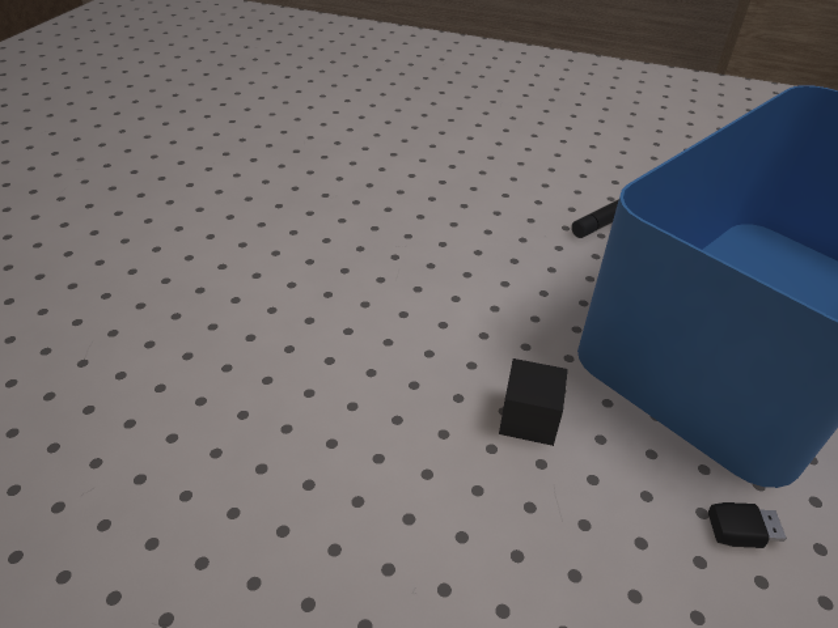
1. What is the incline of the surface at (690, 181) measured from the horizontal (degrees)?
90
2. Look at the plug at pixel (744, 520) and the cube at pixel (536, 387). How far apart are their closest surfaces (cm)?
7.7
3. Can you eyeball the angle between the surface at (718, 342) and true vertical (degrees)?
0
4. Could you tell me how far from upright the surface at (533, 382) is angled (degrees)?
90
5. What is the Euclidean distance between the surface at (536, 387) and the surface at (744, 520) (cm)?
11.0
